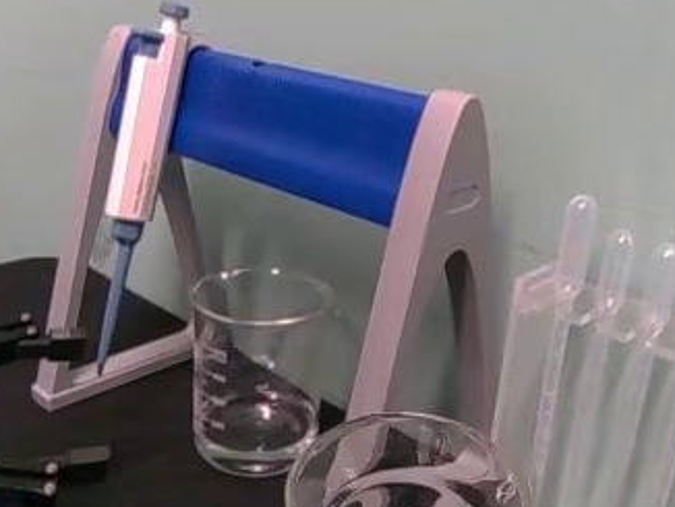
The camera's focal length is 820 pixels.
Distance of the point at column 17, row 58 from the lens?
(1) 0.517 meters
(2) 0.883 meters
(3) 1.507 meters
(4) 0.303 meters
(2)
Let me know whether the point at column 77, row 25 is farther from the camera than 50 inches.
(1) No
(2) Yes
(1)
